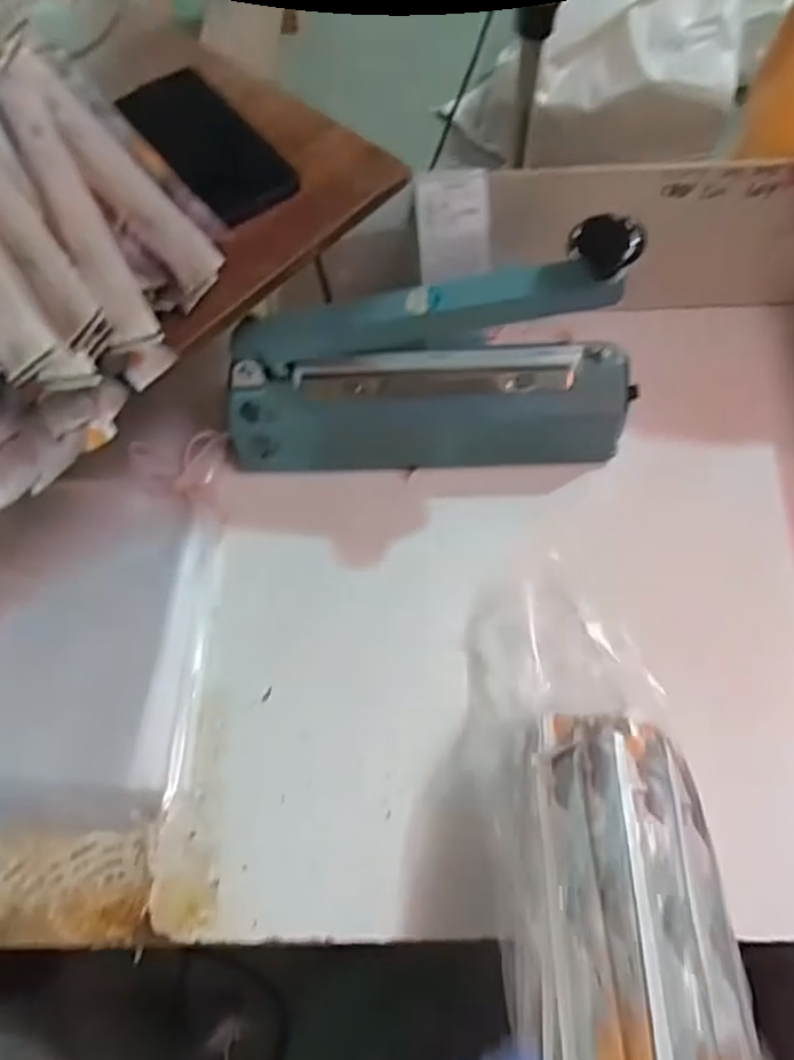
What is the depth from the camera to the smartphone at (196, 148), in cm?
52.5
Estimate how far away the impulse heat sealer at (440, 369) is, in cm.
52.2
